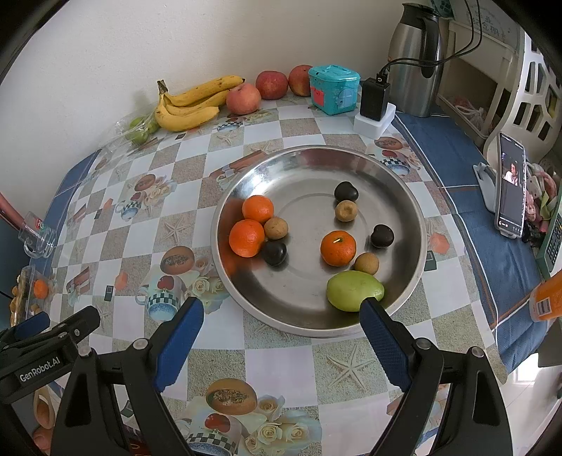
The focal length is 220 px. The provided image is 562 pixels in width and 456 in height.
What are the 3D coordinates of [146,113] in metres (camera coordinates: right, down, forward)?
(-0.376, -0.361, 0.441)

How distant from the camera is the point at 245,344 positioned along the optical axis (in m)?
0.199

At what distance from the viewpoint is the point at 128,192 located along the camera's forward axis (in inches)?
13.41

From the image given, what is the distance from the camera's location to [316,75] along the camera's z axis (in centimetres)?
30.1

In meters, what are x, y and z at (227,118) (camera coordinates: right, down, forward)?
(-0.114, -0.264, 0.401)

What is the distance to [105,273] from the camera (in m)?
0.261

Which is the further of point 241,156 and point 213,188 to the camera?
point 241,156

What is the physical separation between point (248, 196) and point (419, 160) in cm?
28.0

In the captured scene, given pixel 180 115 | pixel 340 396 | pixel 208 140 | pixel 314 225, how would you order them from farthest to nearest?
1. pixel 180 115
2. pixel 208 140
3. pixel 314 225
4. pixel 340 396

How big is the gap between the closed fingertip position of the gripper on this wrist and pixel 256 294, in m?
0.085

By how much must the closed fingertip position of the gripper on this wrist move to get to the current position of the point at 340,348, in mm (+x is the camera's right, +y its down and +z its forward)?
(57, 67, 55)

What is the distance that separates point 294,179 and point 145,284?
0.813 feet

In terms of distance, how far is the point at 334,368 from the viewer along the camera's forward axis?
17.5 cm

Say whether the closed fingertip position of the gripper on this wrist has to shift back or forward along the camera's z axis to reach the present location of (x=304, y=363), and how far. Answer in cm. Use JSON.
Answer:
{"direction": "forward", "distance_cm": 5.3}

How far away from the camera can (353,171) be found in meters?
0.267

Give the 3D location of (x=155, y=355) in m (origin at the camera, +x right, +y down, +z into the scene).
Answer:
(-0.047, 0.043, 0.063)

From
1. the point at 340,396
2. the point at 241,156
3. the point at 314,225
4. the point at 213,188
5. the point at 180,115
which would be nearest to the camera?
the point at 340,396

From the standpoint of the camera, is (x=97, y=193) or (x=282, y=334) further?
(x=97, y=193)

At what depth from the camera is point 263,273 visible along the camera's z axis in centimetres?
23.2

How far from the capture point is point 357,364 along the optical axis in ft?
0.568

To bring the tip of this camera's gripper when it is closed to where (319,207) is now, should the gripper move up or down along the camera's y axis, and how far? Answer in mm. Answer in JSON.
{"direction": "up", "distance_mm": 78}

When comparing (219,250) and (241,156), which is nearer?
(219,250)

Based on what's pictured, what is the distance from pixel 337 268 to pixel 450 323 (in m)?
0.153

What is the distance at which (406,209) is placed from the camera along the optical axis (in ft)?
0.717

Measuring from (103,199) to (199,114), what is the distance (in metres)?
0.283

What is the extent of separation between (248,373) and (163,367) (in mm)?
147

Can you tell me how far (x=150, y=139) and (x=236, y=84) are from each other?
25.3 centimetres
